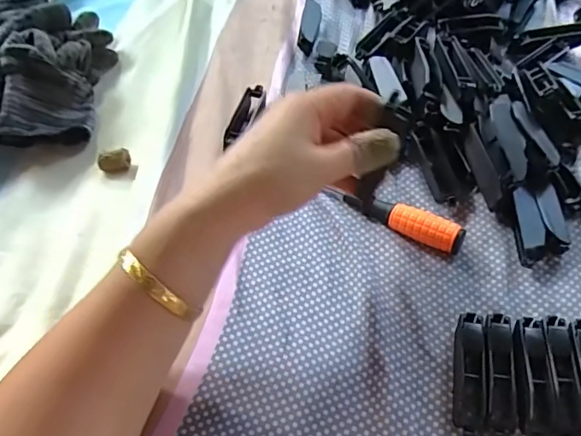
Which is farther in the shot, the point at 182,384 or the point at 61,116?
the point at 61,116

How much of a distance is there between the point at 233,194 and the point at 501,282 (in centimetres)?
19.7

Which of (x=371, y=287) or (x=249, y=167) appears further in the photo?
(x=371, y=287)

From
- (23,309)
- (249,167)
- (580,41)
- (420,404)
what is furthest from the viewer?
(580,41)

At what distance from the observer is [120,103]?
0.493 m

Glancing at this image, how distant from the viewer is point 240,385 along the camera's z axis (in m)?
0.313

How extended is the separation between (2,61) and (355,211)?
311mm

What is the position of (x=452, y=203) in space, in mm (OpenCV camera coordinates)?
(125, -11, 366)

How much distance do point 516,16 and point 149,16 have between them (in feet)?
1.252

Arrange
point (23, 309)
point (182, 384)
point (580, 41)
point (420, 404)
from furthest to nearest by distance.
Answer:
point (580, 41)
point (23, 309)
point (182, 384)
point (420, 404)

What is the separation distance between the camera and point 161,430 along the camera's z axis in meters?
0.311

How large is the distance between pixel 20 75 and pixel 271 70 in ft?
0.675

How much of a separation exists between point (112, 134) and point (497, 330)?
14.19 inches

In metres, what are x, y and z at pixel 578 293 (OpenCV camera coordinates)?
(0.199, 0.052, 0.313)

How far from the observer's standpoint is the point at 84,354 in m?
0.266

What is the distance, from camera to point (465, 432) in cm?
27.4

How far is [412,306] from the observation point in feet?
1.073

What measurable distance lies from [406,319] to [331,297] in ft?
0.179

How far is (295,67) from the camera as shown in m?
0.492

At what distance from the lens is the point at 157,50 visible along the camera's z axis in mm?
531

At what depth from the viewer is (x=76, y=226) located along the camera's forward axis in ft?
1.350

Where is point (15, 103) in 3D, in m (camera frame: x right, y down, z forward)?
(-0.218, -0.091, 0.446)

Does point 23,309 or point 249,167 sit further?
point 23,309
